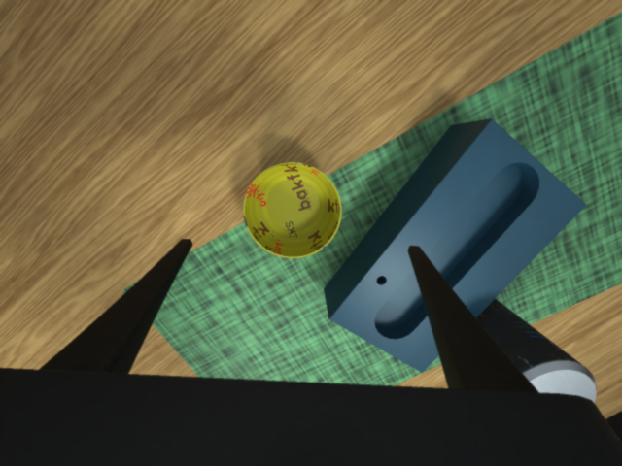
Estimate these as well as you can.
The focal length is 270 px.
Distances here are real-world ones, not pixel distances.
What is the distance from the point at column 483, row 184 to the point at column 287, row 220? roughly 0.16 metres
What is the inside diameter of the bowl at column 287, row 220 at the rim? roughly 0.08 metres
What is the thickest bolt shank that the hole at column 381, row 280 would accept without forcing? roughly 0.01 metres
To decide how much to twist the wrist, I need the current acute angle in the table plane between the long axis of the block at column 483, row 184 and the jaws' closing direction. roughly 56 degrees
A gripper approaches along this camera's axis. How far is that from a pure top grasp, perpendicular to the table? roughly 18 degrees
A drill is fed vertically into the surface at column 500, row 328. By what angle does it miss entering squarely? roughly 90 degrees
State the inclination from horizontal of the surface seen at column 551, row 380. roughly 0 degrees
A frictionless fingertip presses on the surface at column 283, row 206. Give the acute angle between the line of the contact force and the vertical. roughly 0 degrees
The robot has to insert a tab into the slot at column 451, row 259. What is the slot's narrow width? roughly 0.04 metres
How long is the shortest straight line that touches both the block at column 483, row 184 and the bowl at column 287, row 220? roughly 0.04 metres
